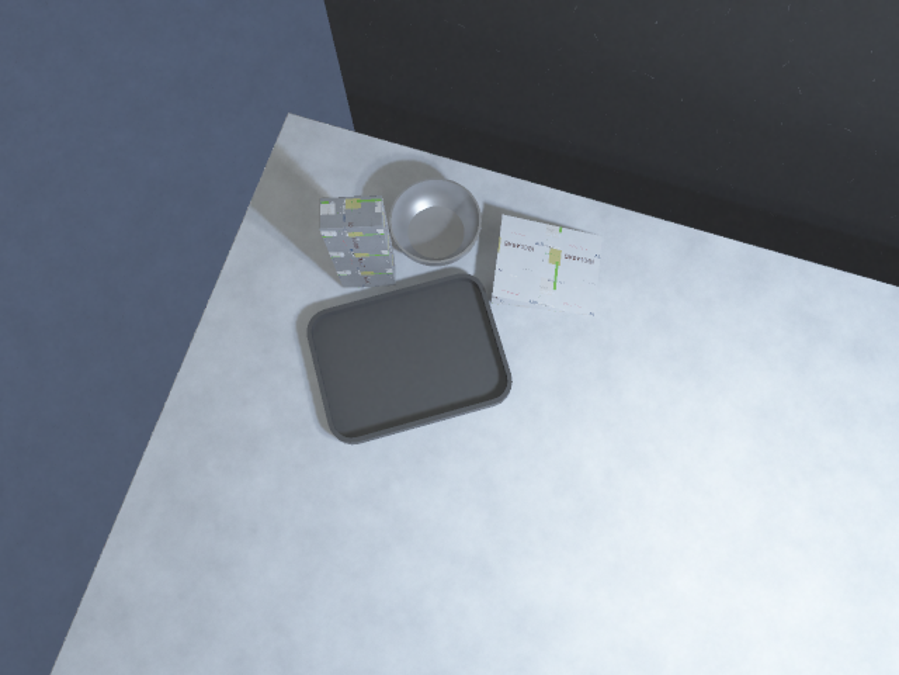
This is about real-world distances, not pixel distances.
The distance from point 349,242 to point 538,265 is 29.1 cm.
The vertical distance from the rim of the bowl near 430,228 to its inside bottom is 4.3 cm.
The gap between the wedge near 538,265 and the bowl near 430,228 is 2.9 cm.
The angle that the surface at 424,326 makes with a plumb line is 90°.
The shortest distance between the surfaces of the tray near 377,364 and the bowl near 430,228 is 1.6 cm.
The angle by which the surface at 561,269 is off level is 13°.
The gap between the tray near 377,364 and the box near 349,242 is 1.3 cm.
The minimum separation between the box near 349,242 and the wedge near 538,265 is 14.0 cm.
